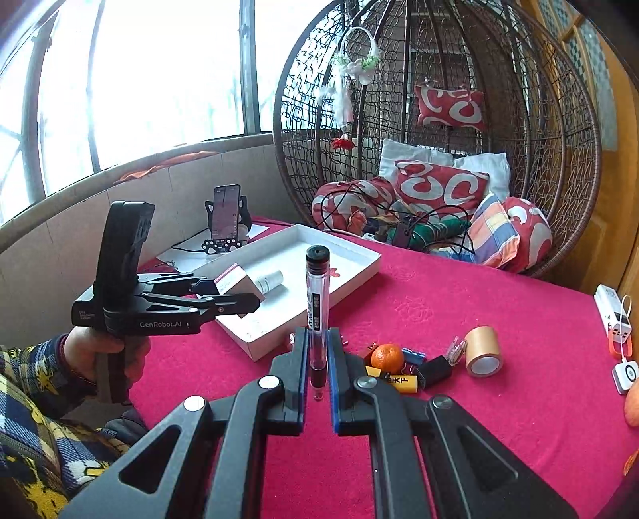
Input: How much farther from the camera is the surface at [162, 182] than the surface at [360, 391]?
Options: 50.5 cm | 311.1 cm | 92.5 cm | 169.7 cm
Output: 50.5 cm
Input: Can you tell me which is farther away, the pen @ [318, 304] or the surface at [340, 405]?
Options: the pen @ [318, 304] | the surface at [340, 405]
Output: the pen @ [318, 304]
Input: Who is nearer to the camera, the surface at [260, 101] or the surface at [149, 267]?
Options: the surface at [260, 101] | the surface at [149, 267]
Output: the surface at [149, 267]
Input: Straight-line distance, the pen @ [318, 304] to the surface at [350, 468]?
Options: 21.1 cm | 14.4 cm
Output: 21.1 cm
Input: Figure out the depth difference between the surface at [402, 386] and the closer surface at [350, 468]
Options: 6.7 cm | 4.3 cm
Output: 6.7 cm
